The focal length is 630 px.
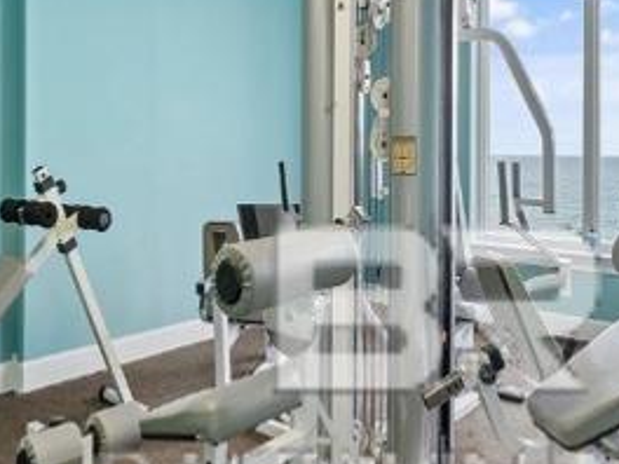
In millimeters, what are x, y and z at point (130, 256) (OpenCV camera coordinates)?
(-1053, 123, 3634)

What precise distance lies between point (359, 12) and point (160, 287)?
2.41 m

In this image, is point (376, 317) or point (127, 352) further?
point (127, 352)

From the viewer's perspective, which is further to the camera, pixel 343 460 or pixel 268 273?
pixel 343 460

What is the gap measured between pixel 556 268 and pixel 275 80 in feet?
7.60

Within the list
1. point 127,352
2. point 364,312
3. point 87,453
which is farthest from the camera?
point 127,352

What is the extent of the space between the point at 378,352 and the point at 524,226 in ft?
6.15

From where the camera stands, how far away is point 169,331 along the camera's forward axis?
392 cm

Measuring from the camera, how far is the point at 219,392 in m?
1.48

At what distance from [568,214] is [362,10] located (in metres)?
3.09

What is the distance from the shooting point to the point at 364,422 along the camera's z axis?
210 centimetres

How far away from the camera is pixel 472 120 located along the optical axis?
15.6 ft

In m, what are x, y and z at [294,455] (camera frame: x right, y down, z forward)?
(-0.06, 0.67, 2.01)

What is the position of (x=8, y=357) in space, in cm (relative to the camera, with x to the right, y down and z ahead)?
(-152, 61, 316)

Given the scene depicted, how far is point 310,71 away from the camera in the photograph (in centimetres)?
190

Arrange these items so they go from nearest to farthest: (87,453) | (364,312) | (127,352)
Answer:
(87,453) < (364,312) < (127,352)

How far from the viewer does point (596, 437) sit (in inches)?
57.8

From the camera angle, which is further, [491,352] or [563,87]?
[563,87]

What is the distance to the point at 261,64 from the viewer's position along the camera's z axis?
440 centimetres

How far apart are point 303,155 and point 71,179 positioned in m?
1.79

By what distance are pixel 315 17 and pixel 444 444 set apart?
1.35 metres

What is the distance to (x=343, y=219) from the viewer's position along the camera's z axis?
6.29 feet

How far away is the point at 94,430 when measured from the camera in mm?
1367
